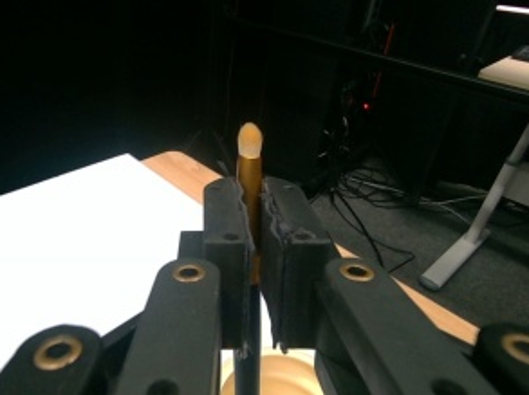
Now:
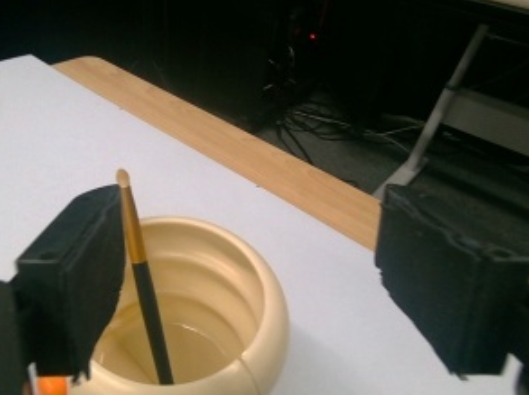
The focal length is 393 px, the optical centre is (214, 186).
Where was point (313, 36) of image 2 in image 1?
[366, 106]
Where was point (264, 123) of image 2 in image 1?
[318, 190]
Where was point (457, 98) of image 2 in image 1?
[519, 173]
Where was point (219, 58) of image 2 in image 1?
[275, 128]
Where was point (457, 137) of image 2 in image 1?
[521, 208]
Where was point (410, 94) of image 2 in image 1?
[468, 163]
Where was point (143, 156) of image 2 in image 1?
hidden
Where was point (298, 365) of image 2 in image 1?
out of view
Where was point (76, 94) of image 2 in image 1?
[168, 194]
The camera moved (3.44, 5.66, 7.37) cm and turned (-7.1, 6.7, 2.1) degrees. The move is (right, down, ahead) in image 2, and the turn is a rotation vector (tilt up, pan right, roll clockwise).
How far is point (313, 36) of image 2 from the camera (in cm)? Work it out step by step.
Match in image 1: (366, 106)
Lens distortion: small
Corrected for the turn = (366, 106) rotated by (7.1, -6.7, -2.1) degrees = (315, 53)
Disparity in y = 53 − 36 = 17 px
Pixels from centre = 53 − 186 = -133 px
Depth = (focal length × move down − pixels from centre × move ahead) / disparity = (393 × 5.66 − (-133) × 7.37) / 17 = (2224.38 − (-980.21)) / 17 = 3204.59 / 17 = 188.5 cm
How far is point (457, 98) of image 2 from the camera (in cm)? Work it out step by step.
Match in image 1: (519, 173)
Lens distortion: small
Corrected for the turn = (519, 173) rotated by (7.1, -6.7, -2.1) degrees = (453, 117)
Disparity in y = 117 − 98 = 19 px
Pixels from centre = 117 − 186 = -69 px
Depth = (focal length × move down − pixels from centre × move ahead) / disparity = (393 × 5.66 − (-69) × 7.37) / 19 = (2224.38 − (-508.53)) / 19 = 2732.91 / 19 = 143.8 cm
